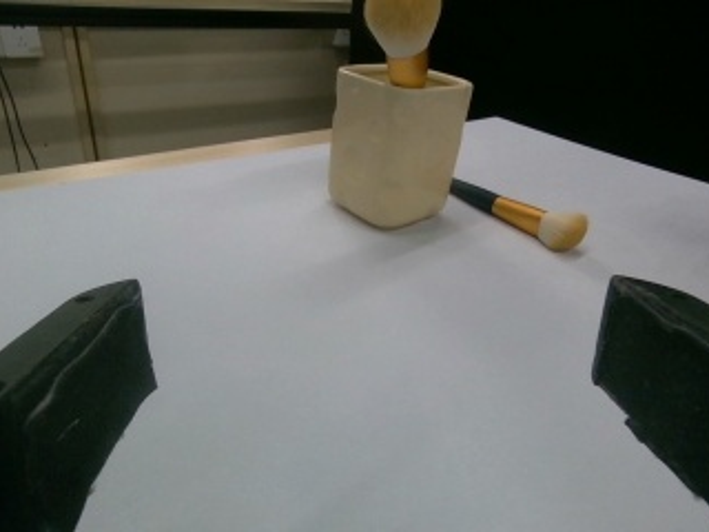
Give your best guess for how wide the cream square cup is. Around 97mm.
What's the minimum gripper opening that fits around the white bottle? I can't answer that: there isn't a white bottle in the photo.
